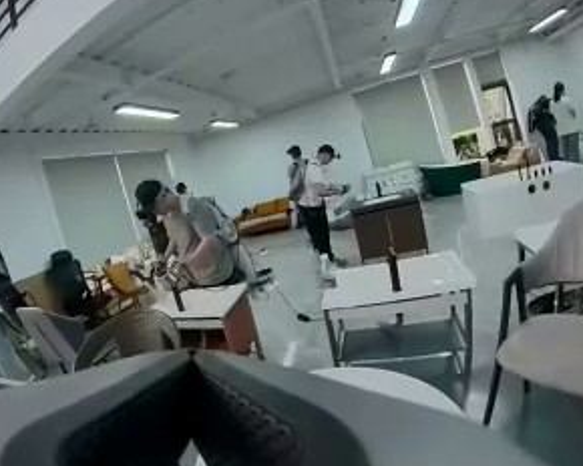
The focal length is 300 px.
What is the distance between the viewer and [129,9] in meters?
1.334

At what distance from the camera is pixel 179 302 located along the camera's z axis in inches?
68.82

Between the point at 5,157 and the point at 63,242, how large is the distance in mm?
1421

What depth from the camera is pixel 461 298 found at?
1403 mm

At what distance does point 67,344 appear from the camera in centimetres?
124.7

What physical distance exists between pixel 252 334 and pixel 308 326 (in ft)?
3.042

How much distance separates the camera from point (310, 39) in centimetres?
339.2

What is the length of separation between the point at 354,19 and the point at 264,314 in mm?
3554

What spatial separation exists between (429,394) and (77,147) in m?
4.966

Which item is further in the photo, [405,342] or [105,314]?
[105,314]

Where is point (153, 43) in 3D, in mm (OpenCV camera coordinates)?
(-1177, -1767, 2272)

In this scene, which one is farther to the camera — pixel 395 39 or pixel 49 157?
pixel 395 39

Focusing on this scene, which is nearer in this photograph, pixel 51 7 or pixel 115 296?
pixel 51 7

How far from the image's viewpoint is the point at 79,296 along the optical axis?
3.383 meters

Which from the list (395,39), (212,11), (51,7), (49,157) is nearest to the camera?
(51,7)

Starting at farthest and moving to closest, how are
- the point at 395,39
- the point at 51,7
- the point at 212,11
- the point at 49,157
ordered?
the point at 395,39 → the point at 49,157 → the point at 212,11 → the point at 51,7

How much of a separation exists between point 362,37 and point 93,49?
353.6cm

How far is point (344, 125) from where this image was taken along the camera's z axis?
5.619 meters

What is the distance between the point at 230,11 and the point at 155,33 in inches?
27.33

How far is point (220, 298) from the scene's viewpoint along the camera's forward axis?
1.899 metres

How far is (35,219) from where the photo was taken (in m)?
3.006

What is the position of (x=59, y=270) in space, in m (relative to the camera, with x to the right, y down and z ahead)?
(-2.958, 0.557, 3.181)

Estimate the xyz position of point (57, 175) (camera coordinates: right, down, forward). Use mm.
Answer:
(-3319, -804, 3445)
